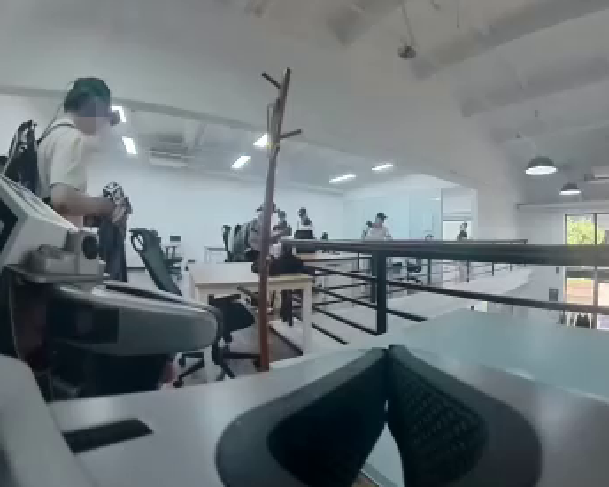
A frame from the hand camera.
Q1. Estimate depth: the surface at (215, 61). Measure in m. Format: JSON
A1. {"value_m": 2.715}

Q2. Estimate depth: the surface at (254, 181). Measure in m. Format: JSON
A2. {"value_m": 7.257}

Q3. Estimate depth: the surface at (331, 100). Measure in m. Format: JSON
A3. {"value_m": 3.409}

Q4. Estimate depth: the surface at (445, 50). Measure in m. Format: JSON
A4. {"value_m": 3.039}

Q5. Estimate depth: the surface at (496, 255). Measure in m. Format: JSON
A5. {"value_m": 0.943}

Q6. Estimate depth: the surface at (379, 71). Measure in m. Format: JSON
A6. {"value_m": 3.514}

